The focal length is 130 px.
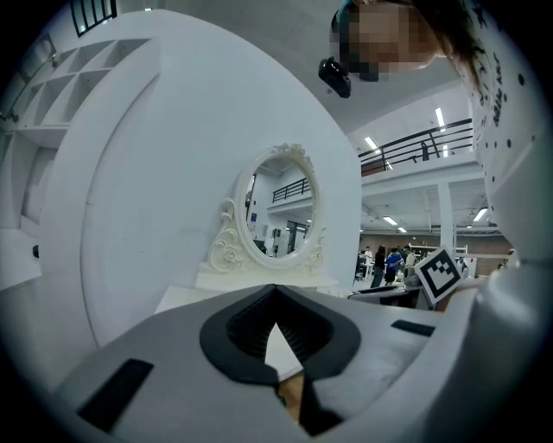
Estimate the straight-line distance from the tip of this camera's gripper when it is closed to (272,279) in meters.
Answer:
0.547

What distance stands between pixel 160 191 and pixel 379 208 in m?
5.374

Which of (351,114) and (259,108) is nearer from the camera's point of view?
(259,108)

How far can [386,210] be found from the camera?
3827 mm

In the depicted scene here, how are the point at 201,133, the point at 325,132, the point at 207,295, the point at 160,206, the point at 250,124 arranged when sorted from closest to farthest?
the point at 207,295 < the point at 160,206 < the point at 201,133 < the point at 250,124 < the point at 325,132

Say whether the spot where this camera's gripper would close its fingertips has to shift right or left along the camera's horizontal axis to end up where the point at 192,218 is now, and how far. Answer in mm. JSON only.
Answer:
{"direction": "left", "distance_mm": 365}

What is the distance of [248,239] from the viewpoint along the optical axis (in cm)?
57.5

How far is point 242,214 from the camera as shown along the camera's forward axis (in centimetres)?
56.3

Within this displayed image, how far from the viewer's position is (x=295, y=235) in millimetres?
754

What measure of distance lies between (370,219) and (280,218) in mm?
5242

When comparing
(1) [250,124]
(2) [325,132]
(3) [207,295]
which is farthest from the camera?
(2) [325,132]

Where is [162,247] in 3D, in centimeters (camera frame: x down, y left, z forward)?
(10.5, 47.6, 44.2)

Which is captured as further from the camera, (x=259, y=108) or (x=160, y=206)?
(x=259, y=108)

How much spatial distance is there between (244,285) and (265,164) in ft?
1.907

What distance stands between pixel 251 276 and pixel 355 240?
100.1cm

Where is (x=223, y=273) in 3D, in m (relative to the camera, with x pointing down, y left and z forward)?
(0.222, 0.224, 0.517)

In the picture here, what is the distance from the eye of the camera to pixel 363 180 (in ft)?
9.723

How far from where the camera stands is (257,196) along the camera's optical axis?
0.640 metres

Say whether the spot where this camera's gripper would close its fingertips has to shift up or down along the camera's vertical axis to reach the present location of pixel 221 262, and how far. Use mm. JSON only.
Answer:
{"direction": "down", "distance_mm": 119}

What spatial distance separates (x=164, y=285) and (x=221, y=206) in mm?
438

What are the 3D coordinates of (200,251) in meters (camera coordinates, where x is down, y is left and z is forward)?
(0.127, 0.328, 0.515)

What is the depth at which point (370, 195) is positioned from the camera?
2.917 metres

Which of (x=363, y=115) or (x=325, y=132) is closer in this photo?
(x=325, y=132)

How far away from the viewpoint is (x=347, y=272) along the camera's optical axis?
1.023 metres

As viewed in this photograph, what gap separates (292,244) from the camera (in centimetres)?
74.0

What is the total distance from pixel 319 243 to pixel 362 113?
4925 millimetres

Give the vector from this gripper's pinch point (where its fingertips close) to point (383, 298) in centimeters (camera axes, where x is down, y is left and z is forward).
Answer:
(6.5, -15.7, 4.0)
